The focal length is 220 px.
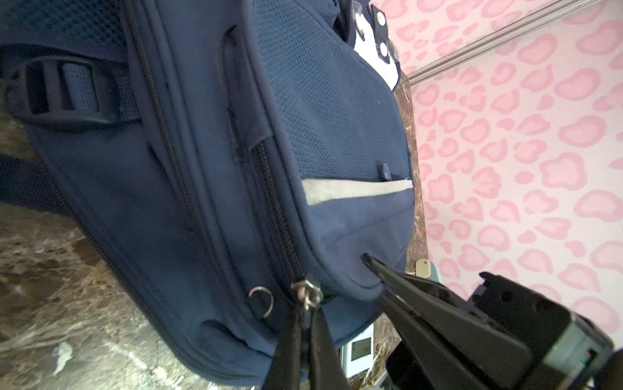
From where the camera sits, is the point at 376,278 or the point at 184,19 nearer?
the point at 184,19

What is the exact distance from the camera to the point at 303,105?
10.9 centimetres

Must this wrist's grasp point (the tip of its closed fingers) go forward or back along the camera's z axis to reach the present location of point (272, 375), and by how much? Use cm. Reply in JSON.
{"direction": "back", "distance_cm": 3.4}

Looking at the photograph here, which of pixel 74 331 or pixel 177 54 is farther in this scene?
pixel 74 331

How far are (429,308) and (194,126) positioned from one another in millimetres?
136

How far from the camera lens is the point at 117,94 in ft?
0.349

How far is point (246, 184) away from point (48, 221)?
141 mm

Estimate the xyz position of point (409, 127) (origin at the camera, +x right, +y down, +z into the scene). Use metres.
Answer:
(0.334, -0.199, 0.690)

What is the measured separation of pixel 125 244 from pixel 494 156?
849 millimetres

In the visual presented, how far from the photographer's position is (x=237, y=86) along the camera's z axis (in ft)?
0.290

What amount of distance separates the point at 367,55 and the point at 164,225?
0.229m

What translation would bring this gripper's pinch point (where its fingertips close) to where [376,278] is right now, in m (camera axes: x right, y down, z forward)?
(0.040, -0.008, 0.024)

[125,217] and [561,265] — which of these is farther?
[561,265]

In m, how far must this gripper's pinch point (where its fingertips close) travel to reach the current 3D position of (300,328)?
0.015

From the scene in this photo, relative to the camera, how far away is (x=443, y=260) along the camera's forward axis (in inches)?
28.05

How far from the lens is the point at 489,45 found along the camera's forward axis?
25.09 inches

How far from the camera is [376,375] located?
1.240ft

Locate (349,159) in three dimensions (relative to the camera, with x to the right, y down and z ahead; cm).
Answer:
(2.9, -2.1, 13.6)

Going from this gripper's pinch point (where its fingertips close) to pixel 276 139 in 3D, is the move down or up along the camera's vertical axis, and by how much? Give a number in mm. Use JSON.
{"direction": "up", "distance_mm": 70}

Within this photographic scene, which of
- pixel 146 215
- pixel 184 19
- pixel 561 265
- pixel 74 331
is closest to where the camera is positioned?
pixel 184 19

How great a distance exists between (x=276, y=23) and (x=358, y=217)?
0.342 feet

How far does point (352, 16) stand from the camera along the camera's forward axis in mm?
197

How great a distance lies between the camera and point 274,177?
0.082 meters

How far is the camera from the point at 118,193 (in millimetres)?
112

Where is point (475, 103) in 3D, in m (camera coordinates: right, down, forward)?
(0.534, -0.264, 0.675)

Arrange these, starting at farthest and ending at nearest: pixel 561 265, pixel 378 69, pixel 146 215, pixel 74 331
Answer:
pixel 561 265 → pixel 378 69 → pixel 74 331 → pixel 146 215

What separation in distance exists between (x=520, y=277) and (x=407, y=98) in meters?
0.571
